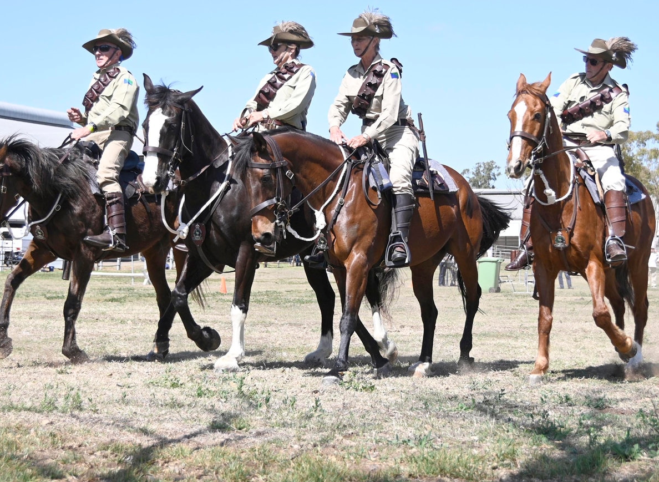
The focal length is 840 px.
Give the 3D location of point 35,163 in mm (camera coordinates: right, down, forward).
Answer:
(-3293, -865, 9431)

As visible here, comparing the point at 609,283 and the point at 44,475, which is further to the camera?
the point at 609,283

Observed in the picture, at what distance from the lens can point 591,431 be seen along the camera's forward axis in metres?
5.66

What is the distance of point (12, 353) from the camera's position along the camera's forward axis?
33.9ft

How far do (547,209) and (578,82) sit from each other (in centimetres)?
174

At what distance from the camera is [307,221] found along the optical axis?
30.5 feet

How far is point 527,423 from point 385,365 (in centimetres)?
316

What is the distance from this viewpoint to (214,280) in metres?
33.8

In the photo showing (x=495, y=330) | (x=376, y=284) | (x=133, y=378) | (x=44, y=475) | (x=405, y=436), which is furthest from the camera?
(x=495, y=330)

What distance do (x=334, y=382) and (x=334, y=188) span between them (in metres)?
2.02

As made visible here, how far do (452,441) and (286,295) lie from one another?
19.1 m

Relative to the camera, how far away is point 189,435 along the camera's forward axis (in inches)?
223

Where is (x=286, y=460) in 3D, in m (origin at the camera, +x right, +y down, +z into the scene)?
(-0.26, 1.30, 4.98)

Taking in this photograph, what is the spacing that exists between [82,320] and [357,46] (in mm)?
8201

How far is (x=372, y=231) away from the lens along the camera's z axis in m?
8.54

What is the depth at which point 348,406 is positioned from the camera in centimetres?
680

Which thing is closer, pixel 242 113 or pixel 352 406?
pixel 352 406

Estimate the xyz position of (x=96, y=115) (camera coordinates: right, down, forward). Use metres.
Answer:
(-2.81, -1.51, 10.14)

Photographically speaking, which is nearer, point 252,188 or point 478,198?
point 252,188

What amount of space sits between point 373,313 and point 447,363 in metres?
1.08

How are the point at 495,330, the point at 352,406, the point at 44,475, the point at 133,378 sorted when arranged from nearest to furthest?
the point at 44,475, the point at 352,406, the point at 133,378, the point at 495,330

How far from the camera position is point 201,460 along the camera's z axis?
4954mm

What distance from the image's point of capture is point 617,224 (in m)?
8.45
